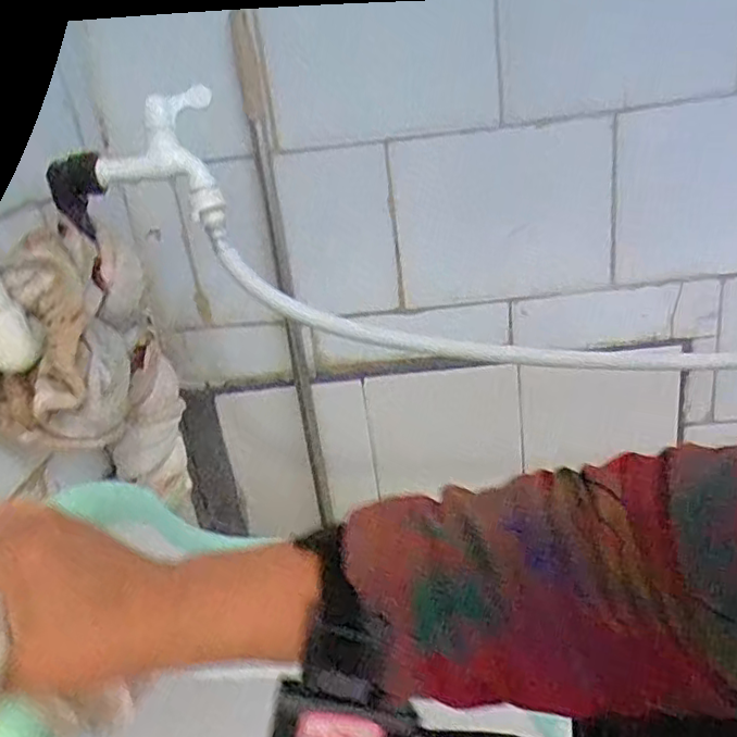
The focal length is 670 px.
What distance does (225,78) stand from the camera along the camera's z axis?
0.698 meters

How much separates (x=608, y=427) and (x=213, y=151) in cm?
60.4

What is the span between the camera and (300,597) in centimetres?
29.8

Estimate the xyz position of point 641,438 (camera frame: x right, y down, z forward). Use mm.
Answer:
(364, 93, 892)

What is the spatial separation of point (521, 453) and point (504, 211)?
0.367 metres

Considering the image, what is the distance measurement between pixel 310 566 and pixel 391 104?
3.405ft

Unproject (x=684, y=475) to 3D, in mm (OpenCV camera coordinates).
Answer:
(130, 44, 276)

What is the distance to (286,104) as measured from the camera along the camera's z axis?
4.947ft

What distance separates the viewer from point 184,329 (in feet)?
2.847

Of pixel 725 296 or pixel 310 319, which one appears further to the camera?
pixel 725 296

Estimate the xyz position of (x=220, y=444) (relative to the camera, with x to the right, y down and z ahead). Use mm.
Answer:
(-203, 103, 914)

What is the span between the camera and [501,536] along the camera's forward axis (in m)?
0.294

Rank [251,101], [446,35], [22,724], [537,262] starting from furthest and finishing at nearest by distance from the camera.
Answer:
1. [537,262]
2. [446,35]
3. [251,101]
4. [22,724]

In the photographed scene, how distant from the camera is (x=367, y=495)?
3.105ft

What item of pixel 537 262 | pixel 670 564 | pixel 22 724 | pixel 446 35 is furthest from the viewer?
pixel 537 262

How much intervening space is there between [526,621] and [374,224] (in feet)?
2.006

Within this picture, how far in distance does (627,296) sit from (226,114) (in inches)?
19.71

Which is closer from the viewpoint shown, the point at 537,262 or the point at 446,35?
the point at 446,35

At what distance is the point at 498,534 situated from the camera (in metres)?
0.295

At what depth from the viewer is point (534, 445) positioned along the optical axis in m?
0.922

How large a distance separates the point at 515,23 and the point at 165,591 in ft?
2.022

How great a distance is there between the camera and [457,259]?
118.3cm

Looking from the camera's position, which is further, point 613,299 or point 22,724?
point 613,299
